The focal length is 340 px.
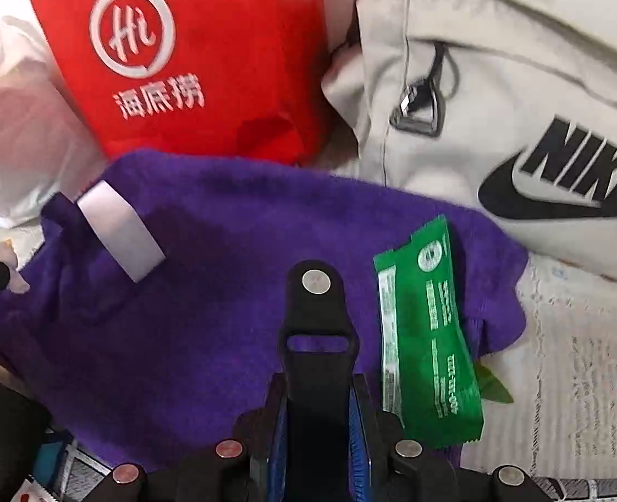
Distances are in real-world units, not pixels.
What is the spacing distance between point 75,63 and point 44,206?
133 millimetres

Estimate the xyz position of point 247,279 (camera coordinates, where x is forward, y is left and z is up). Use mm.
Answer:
(216, 39, -18)

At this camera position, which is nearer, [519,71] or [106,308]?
[519,71]

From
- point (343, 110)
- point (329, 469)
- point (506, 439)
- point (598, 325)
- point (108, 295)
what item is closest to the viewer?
point (329, 469)

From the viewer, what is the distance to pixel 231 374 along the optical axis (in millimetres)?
174

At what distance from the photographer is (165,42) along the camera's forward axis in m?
0.20

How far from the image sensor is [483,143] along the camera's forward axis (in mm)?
173

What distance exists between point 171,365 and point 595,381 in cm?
26.2

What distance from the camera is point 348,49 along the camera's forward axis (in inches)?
9.54

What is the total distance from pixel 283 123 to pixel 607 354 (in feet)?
0.92

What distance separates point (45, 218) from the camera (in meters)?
0.23

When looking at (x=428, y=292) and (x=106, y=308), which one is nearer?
(x=428, y=292)

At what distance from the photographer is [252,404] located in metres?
0.16

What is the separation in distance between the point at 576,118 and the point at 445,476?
200 millimetres

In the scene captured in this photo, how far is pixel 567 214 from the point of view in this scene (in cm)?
16.7

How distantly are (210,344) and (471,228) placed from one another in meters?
0.17

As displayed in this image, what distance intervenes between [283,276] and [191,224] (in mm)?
96

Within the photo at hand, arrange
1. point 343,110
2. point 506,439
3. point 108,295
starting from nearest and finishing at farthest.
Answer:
point 506,439 → point 108,295 → point 343,110

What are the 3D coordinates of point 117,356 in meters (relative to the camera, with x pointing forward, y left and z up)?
(0.186, 0.124, -0.064)

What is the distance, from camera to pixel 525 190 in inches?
6.78

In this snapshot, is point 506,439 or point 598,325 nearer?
point 506,439

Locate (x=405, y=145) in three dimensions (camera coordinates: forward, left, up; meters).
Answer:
(0.200, -0.060, 0.068)

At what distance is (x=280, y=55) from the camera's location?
200mm
